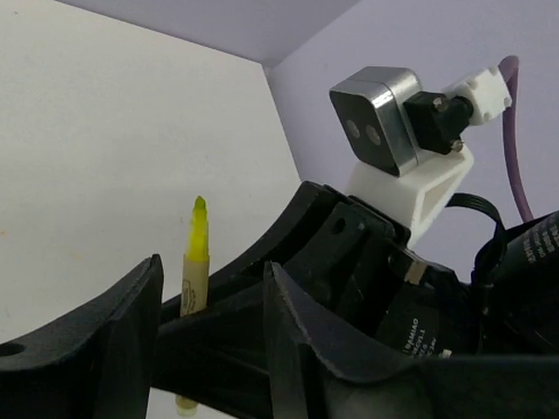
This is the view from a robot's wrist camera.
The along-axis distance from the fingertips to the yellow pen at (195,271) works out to 0.019 metres.
